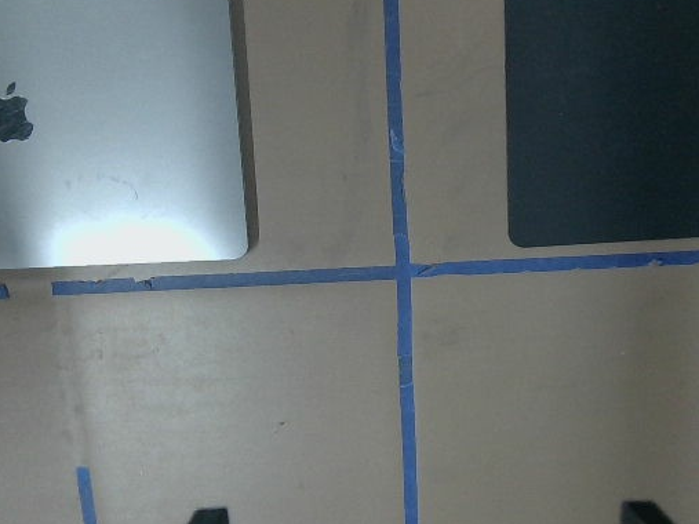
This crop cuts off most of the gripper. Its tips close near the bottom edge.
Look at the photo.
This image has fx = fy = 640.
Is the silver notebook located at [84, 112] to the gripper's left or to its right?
Left
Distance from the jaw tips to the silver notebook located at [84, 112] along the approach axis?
Around 28.2 cm
